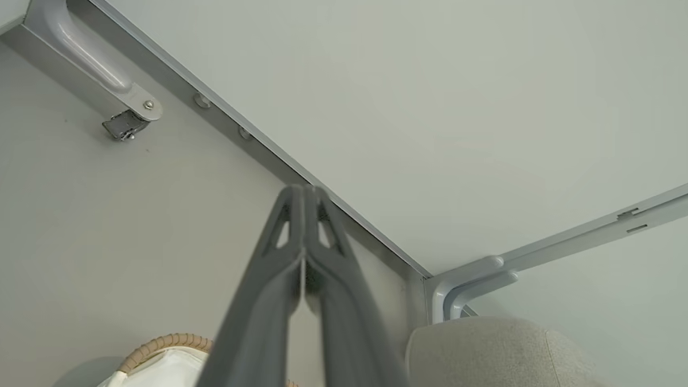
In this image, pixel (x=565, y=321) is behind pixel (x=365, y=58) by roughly 462 mm.
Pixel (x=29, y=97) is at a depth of 466 mm.
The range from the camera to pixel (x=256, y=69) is 607 mm.
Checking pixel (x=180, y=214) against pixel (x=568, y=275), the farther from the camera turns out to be pixel (x=568, y=275).
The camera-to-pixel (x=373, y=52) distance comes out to 578 mm.
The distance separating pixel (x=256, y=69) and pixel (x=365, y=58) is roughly 174 mm.
